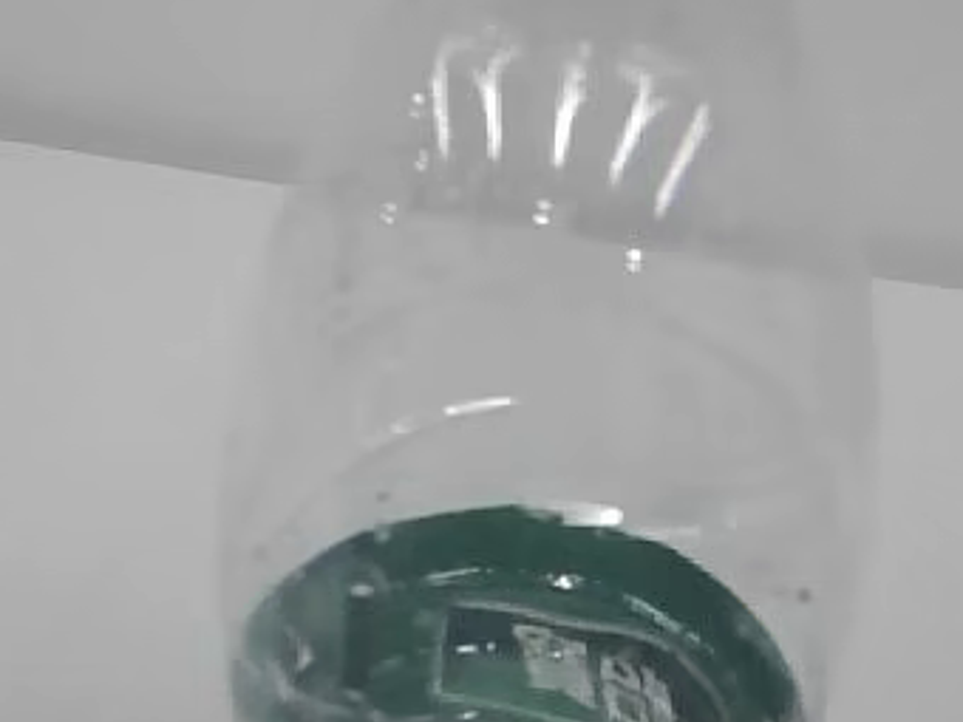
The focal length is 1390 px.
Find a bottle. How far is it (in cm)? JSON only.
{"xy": [556, 411], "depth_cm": 34.4}
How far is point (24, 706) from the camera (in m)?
0.255
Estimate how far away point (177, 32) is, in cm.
43.5
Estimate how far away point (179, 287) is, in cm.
38.5
